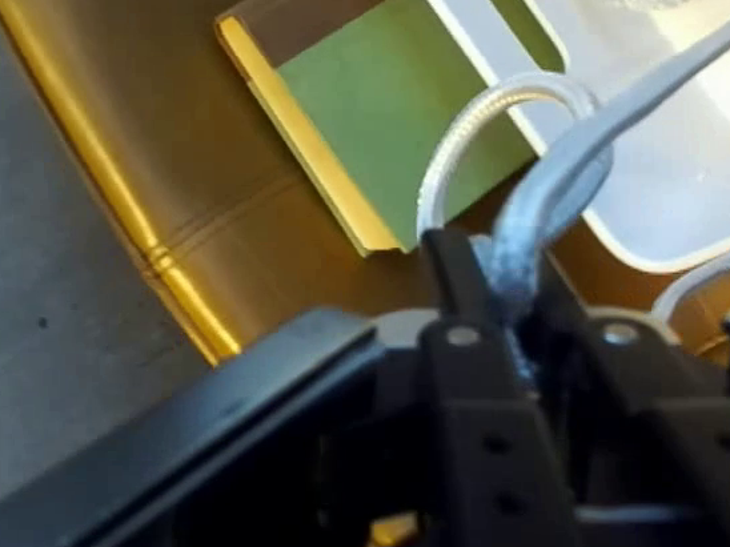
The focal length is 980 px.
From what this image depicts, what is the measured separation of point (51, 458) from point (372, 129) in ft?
0.916

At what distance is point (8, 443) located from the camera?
0.562 metres

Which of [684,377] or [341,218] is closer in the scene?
[684,377]

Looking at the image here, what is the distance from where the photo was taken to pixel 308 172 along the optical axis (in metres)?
0.483

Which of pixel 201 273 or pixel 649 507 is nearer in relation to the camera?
pixel 649 507

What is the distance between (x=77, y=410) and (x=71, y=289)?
7.4cm

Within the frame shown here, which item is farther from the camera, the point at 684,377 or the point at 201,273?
the point at 201,273

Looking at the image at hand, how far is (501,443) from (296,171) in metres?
0.401

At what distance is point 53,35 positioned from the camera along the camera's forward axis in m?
0.448

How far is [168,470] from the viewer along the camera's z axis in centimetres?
9.8

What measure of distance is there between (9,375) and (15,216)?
0.318ft

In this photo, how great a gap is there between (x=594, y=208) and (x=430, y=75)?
0.355ft

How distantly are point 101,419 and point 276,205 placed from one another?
210 mm

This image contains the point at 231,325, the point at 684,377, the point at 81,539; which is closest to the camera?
the point at 81,539

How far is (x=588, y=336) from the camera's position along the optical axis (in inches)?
5.10

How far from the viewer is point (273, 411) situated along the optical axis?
0.357 ft

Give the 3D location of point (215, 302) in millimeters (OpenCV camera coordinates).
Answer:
(-69, 13, 449)

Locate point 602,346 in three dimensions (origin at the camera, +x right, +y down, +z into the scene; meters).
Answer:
(0.030, 0.009, 0.126)

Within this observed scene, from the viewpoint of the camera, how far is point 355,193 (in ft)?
1.554

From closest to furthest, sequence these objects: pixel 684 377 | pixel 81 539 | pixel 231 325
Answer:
1. pixel 81 539
2. pixel 684 377
3. pixel 231 325

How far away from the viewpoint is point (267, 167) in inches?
19.00

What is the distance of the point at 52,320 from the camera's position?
23.34 inches

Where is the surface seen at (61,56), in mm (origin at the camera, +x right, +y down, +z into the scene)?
(-143, -102, 448)
